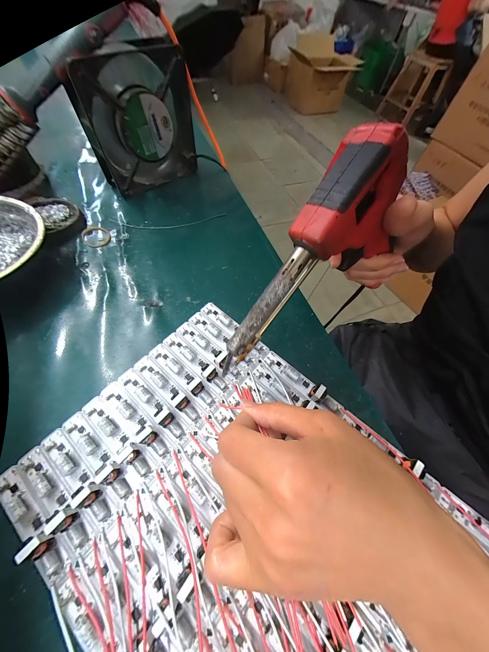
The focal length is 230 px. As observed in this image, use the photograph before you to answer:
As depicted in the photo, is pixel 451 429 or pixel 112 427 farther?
pixel 451 429

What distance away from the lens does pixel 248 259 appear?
0.259 m

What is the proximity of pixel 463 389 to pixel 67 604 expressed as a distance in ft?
1.053

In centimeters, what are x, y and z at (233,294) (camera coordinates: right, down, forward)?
(-1.2, -3.2, 23.2)

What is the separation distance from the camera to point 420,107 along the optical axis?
1735 mm

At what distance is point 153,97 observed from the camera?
25.7 cm

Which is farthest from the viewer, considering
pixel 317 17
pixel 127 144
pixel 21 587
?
pixel 317 17

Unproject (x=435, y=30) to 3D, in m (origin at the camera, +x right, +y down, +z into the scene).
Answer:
(1.105, -1.712, 1.307)

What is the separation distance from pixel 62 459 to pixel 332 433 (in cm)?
16.8

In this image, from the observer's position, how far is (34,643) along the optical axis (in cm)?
11.5

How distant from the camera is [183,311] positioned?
8.54 inches

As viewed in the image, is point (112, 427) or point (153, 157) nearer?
point (112, 427)

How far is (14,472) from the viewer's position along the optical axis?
148 mm

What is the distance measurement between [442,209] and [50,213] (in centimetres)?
51.2

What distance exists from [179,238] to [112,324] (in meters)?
0.129

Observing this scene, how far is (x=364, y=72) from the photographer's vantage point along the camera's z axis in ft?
5.550

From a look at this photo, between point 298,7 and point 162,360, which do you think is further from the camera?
point 298,7

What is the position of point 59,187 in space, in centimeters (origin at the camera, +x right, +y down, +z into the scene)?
(-25.8, -19.3, 31.5)

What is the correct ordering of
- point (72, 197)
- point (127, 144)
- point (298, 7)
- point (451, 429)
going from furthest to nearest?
1. point (298, 7)
2. point (72, 197)
3. point (127, 144)
4. point (451, 429)

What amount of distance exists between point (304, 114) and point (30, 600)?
7.934 ft

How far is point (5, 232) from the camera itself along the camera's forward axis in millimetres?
240

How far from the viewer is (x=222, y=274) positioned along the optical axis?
24.3 centimetres

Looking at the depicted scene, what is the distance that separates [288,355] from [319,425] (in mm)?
83
